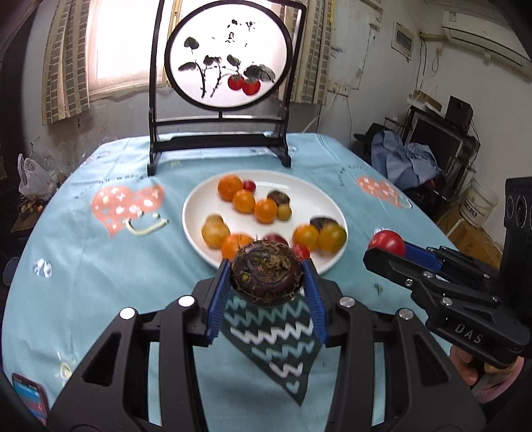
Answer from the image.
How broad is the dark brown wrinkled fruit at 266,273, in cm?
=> 3.9
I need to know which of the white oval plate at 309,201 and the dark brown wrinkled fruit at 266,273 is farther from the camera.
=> white oval plate
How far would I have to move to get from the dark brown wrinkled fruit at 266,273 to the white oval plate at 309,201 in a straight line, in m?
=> 0.295
